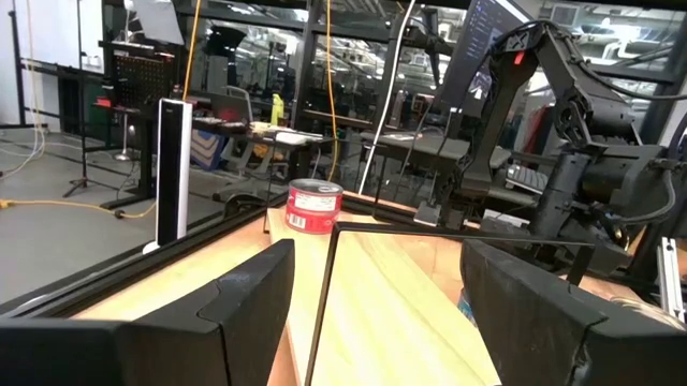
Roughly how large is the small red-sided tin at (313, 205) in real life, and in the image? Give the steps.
Physical size ≈ 8.6 cm
Edge pixels: (309, 233), (318, 180)
Apparent size = sqrt((318 - 309)^2 + (233 - 180)^2) = 54 px
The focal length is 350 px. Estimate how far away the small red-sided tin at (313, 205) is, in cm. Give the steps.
Distance from the camera = focal length * physical size / apparent size = 350 * 8.6 / 54 = 55.7 cm
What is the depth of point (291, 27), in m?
3.516
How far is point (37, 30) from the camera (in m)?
3.590
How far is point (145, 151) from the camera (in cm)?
273.7
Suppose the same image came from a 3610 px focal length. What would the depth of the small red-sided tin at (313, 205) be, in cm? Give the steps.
Distance from the camera = focal length * physical size / apparent size = 3610 * 8.6 / 54 = 574.9 cm
